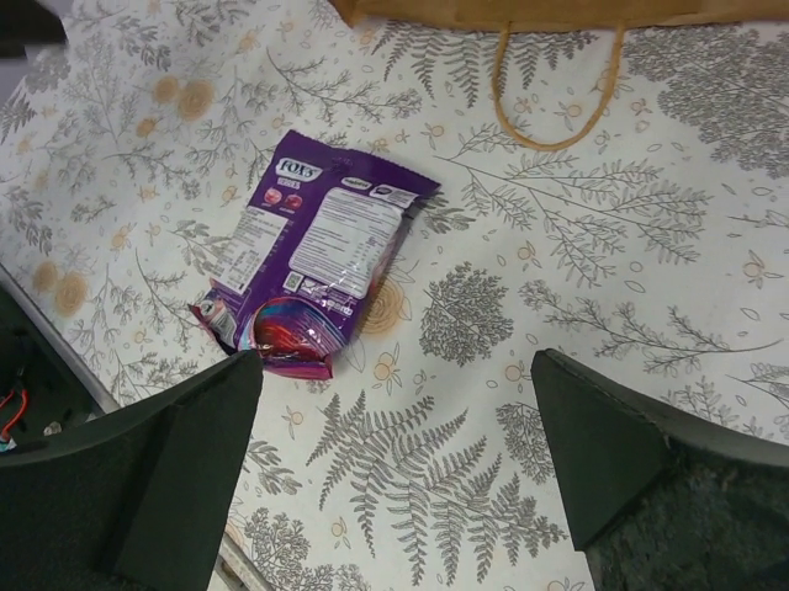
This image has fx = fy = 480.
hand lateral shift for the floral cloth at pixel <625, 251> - Right by 0.129m
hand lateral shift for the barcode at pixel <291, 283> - Left by 0.068m
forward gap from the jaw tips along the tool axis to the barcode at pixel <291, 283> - 0.123m
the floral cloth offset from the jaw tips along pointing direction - 0.116m
